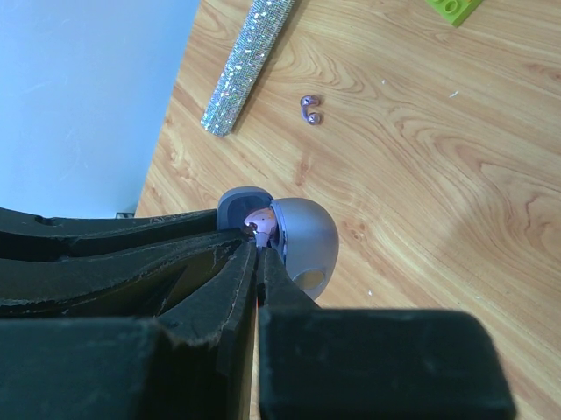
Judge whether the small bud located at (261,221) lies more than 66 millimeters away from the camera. yes
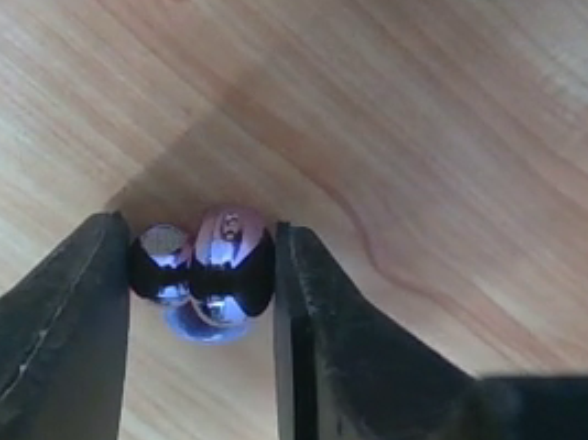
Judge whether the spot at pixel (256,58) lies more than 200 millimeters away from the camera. no
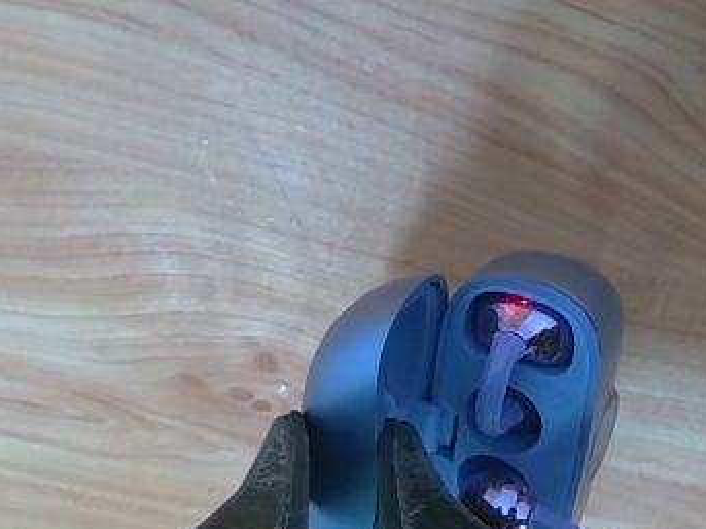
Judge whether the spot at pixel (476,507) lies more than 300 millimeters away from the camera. no
